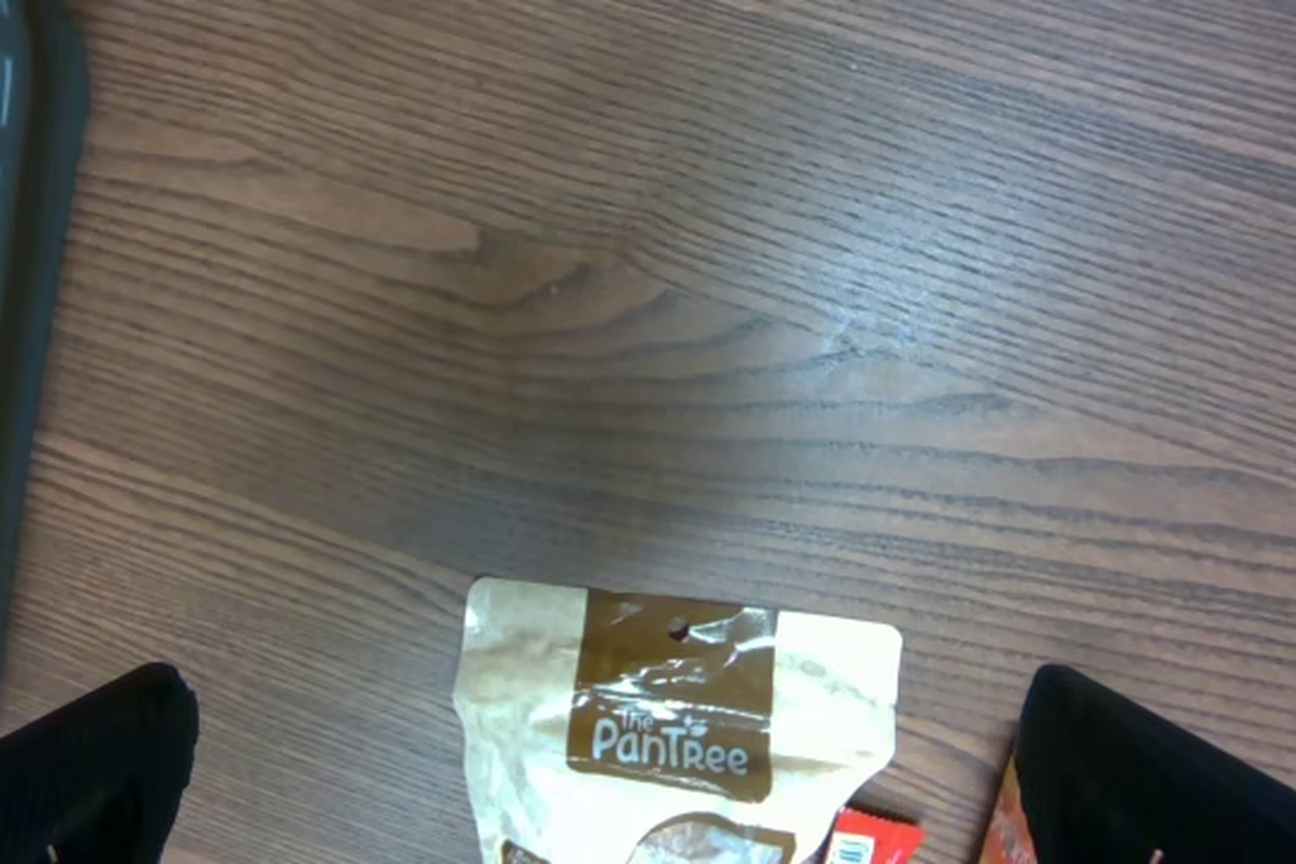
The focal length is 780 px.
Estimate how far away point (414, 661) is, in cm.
30.0
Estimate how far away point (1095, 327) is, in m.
0.254
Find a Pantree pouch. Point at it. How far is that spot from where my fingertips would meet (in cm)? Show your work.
Where the fingertips would meet: at (586, 710), depth ~ 9.5 cm
Pantree pouch: at (678, 721), depth ~ 27.1 cm
Forward = object depth - fingertip depth = 27.1 - 9.5 = 17.6 cm
Right of the fingertips ~ 3.0 cm
Down from the fingertips ~ 6.6 cm
Total distance = sqrt(forward**2 + right**2 + down**2) = sqrt(17.6**2 + 3.0**2 + 6.6**2) = 19.0 cm
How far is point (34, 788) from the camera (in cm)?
7.0
